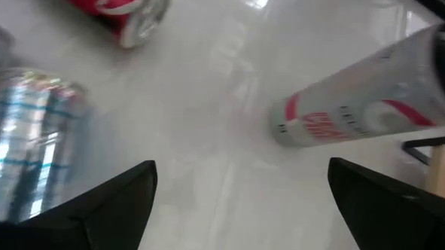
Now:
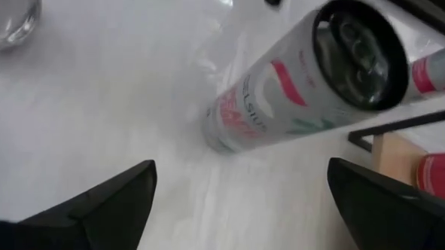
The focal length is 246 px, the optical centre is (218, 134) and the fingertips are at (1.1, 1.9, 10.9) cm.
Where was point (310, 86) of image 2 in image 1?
[430, 102]
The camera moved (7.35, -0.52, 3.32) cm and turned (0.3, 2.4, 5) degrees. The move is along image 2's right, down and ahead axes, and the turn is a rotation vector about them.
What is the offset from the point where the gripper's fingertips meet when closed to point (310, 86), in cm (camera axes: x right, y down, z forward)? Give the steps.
Same point in image 1: (430, 102)
Lens distortion: small
Without the rotation = (430, 102) rotated by (-0.3, -2.4, -5) degrees = (409, 87)
Shift in x = 409 - 310 = 99 px
Pixels from centre = 409 - 218 = 191 px
Depth = (focal length * move right - pixels from centre * move ahead) / shift = (246 * 7.35 - 191 * 3.32) / 99 = (1808.1 - 634.12) / 99 = 1173.98 / 99 = 11.9 cm
Right of the camera = (x - centre x) * depth / focal length = (310 - 218) * 11.9 / 246 = 4.5 cm
Down from the camera = (y - centre y) * depth / focal length = (86 - 134) * 11.9 / 246 = -2.3 cm
From the fingertips = (right, down, depth) - fingertips = (4.5, -2.3, 11.9) - (1.1, 1.9, 10.9) = (3.4, -4.2, 1.0) cm
Between the fingers? no
